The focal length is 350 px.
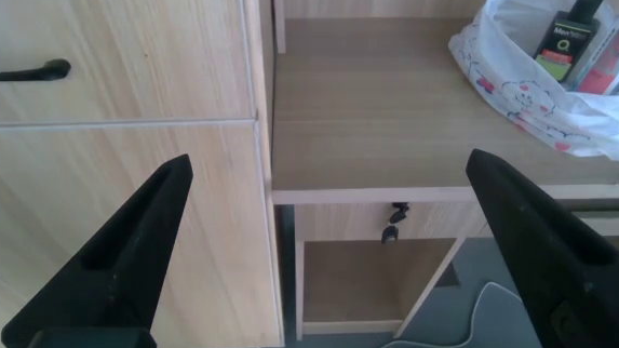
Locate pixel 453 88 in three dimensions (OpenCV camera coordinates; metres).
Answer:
(0.233, -0.138, 0.588)

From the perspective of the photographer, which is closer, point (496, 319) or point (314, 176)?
point (314, 176)

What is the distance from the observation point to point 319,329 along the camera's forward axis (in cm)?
93.2

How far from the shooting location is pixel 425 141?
505mm

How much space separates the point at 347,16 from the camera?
732 mm

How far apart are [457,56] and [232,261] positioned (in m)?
0.501

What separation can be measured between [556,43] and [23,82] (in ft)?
2.305

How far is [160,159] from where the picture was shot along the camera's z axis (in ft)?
1.268

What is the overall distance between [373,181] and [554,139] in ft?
0.856

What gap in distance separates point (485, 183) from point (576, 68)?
2.011ft

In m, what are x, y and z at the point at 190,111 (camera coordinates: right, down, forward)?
(-0.116, -0.060, 0.344)

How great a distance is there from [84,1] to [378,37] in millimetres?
535

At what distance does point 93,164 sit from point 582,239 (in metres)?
0.429

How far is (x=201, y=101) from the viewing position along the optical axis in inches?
13.24

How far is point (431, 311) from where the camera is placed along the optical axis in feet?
3.429

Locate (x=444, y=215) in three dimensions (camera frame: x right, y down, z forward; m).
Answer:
(0.195, 0.062, 0.518)

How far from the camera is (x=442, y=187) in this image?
451 mm

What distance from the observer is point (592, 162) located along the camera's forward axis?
0.490 meters

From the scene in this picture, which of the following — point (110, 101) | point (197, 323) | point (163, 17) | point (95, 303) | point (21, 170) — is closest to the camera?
point (95, 303)

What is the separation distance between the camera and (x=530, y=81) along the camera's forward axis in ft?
1.579

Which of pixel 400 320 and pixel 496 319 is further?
pixel 496 319

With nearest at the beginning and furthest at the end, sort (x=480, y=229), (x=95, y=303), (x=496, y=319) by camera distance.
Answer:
1. (x=95, y=303)
2. (x=480, y=229)
3. (x=496, y=319)

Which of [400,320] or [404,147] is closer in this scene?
[404,147]
